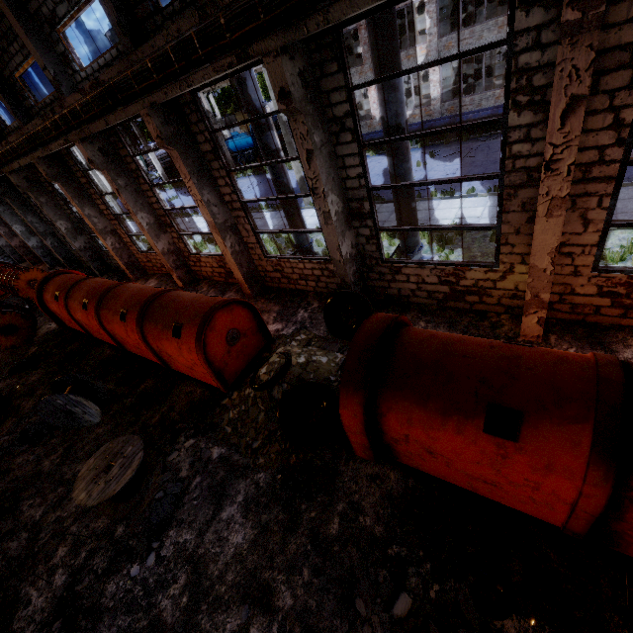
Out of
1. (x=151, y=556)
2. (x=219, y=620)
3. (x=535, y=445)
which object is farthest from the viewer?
(x=151, y=556)

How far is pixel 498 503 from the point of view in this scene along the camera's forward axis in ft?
16.3

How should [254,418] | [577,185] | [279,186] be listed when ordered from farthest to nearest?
[279,186]
[254,418]
[577,185]

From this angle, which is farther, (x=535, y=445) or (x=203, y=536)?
(x=203, y=536)

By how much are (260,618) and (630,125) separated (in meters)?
9.29

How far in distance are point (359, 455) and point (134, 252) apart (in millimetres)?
16162

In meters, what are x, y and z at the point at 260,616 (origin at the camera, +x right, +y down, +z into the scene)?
(-0.85, 4.58, 4.83)

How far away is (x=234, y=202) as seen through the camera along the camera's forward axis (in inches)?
403

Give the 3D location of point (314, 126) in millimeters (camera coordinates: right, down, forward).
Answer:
(-52, -4002, 6652)

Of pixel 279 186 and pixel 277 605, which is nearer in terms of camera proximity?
pixel 277 605

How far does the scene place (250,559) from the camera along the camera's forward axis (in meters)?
5.48

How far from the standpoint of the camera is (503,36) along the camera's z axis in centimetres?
1831

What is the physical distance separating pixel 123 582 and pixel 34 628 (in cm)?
175

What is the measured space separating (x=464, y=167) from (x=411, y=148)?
6756mm

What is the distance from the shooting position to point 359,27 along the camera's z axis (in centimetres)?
2128

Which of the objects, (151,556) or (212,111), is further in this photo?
(212,111)

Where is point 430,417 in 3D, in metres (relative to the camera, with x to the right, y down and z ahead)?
(1.68, 1.49, 4.66)

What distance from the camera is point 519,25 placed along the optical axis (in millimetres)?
4637

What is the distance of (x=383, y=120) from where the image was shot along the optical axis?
24.1 feet

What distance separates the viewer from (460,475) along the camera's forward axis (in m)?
5.02

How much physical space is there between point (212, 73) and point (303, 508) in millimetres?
8871

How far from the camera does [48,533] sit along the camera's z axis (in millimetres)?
7039

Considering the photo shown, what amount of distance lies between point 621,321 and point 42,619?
498 inches
